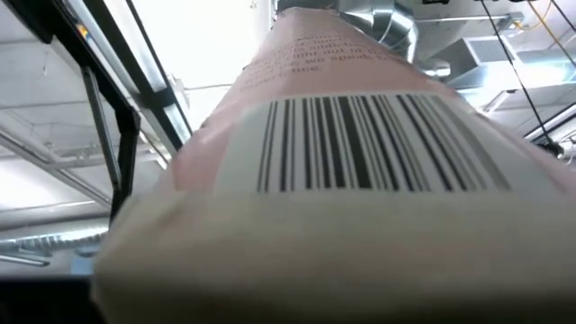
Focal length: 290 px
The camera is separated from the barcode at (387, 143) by 0.05 metres.
